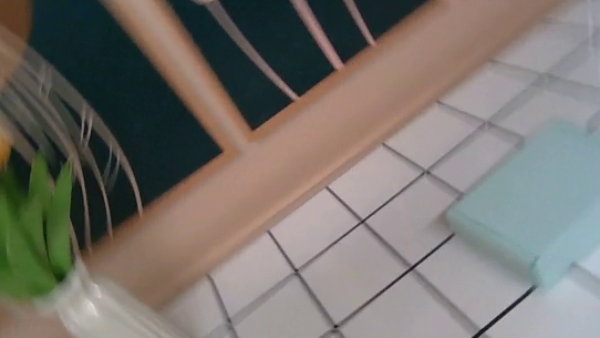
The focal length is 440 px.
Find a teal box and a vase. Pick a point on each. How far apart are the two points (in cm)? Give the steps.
Teal box: at (542, 210), depth ≈ 38.4 cm
Vase: at (97, 311), depth ≈ 39.4 cm
Difference across the image ≈ 40.8 cm
Depth difference = 39.4 − 38.4 = 1.0 cm
Straight-line distance = √(difference across the image² + depth difference²) = √(40.8² + 1.0²) = 40.8 cm
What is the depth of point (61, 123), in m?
0.468
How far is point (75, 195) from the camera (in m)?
0.510
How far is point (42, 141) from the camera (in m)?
0.469
